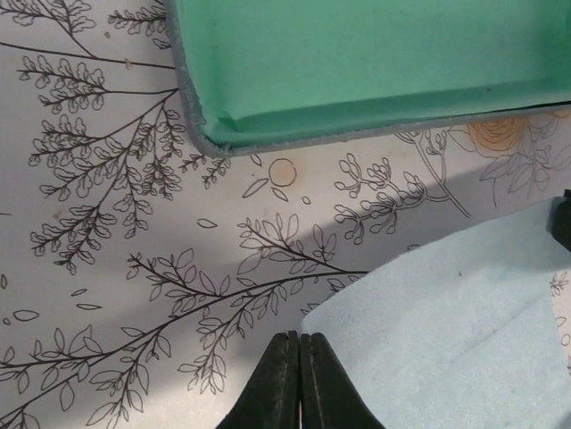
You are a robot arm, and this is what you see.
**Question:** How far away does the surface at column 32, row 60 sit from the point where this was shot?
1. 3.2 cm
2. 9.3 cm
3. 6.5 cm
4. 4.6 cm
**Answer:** 2

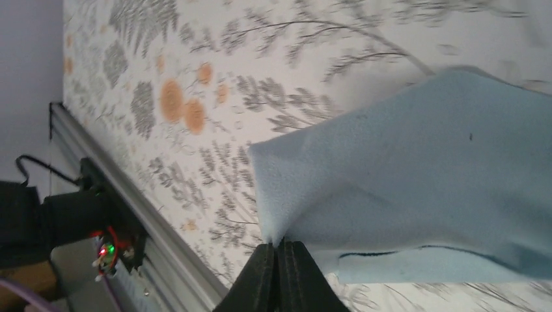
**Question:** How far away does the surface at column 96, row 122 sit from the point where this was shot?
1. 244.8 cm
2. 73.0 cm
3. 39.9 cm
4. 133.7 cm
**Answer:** 3

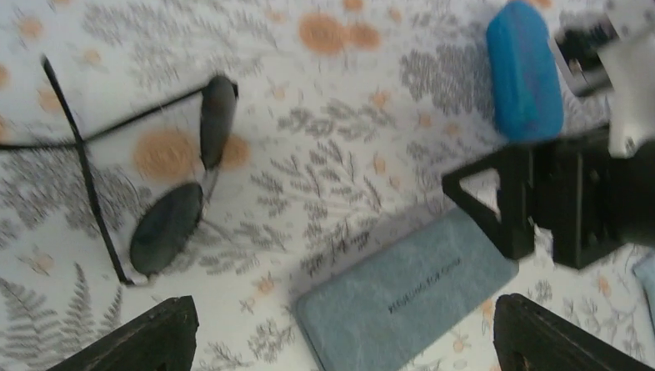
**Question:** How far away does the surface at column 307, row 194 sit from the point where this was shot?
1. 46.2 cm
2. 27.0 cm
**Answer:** 2

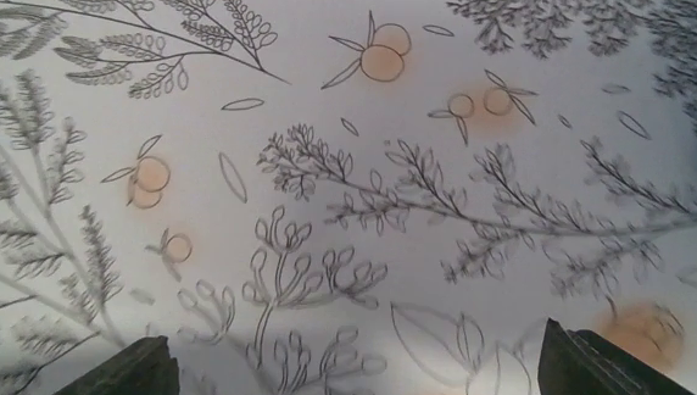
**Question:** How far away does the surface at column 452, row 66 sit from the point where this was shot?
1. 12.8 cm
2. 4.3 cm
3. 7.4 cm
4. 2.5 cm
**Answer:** 1

